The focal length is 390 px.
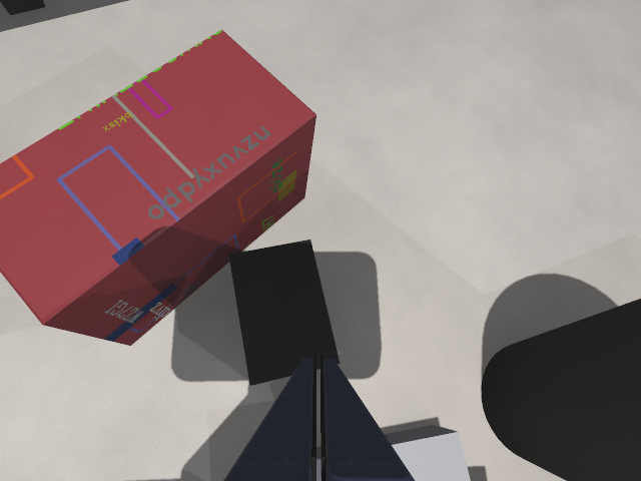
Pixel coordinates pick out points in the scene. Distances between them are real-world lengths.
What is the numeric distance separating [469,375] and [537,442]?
0.041 meters

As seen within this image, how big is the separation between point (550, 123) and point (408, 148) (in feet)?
0.281

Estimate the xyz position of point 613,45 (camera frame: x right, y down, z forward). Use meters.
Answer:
(0.183, -0.121, 0.241)

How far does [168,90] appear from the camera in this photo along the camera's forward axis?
0.401 feet

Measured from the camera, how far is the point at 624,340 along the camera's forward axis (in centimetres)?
9.1

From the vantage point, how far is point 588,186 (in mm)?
202

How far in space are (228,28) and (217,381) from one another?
0.604ft

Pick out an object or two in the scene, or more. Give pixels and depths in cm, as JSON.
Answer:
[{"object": "box", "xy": [152, 191], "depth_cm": 11.0}, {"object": "block", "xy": [280, 310], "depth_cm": 13.5}]

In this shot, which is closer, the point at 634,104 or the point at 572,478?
the point at 572,478

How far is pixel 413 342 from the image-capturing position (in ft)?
0.543

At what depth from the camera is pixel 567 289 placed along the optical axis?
181 mm

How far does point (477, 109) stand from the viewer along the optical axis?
212mm

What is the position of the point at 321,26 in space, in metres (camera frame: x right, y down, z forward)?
(0.000, -0.123, 0.222)

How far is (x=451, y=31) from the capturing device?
0.231 metres

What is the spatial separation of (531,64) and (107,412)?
0.277 meters

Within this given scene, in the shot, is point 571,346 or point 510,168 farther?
point 510,168

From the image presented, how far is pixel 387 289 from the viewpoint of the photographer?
6.79 inches

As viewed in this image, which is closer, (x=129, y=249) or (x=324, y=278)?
(x=129, y=249)
